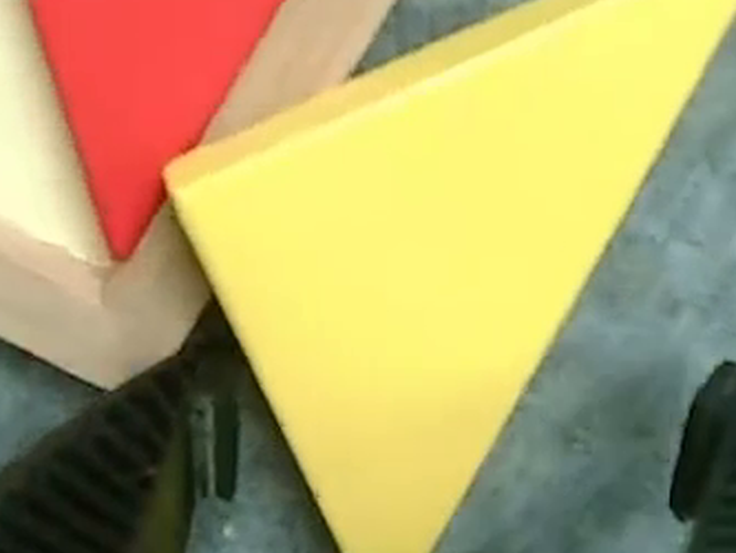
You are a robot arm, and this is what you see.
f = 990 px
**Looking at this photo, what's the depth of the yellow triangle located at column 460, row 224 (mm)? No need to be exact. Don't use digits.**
one hundred six millimetres

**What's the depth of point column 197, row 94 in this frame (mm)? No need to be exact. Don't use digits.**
one hundred four millimetres

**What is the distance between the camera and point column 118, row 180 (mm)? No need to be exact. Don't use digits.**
one hundred six millimetres

